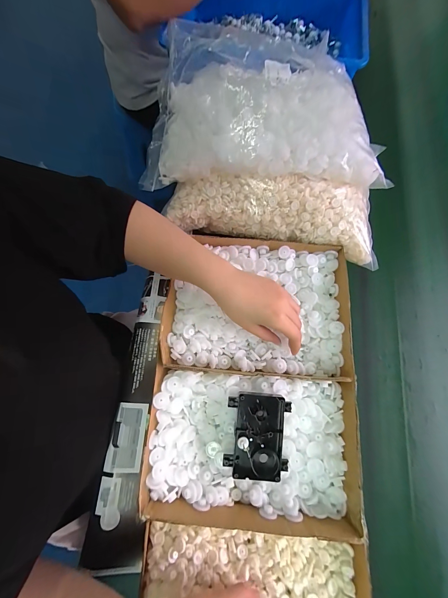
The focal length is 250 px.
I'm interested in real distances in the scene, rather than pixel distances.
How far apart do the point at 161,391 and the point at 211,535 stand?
181 mm

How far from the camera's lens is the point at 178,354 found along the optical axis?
36.3 cm

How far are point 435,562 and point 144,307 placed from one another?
1.738 ft

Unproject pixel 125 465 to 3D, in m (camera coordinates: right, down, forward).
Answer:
(-0.136, 0.229, 0.338)

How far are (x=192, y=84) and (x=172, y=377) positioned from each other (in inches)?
16.86

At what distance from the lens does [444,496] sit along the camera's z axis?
0.341m

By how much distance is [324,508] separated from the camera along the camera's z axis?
0.310m

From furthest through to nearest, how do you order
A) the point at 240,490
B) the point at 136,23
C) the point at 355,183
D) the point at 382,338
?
the point at 136,23, the point at 382,338, the point at 355,183, the point at 240,490

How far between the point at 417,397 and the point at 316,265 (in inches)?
9.89

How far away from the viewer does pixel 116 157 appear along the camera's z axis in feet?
3.798

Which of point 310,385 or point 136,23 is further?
point 136,23

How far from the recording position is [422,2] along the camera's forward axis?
98.6 cm

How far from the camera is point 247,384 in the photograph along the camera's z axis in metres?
0.346

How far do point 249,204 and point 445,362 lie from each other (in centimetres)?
39.6

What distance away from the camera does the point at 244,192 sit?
364 millimetres

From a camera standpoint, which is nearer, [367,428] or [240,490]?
[240,490]

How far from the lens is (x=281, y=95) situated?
33.3 centimetres

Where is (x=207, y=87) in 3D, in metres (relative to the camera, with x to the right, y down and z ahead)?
(-0.024, -0.305, 0.355)

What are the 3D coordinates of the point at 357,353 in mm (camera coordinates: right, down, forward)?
(238, 96, 438)

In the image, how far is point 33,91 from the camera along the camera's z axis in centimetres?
101.3

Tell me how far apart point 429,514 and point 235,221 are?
1.618 feet

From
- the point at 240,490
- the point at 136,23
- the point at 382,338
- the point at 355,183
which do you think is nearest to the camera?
the point at 240,490
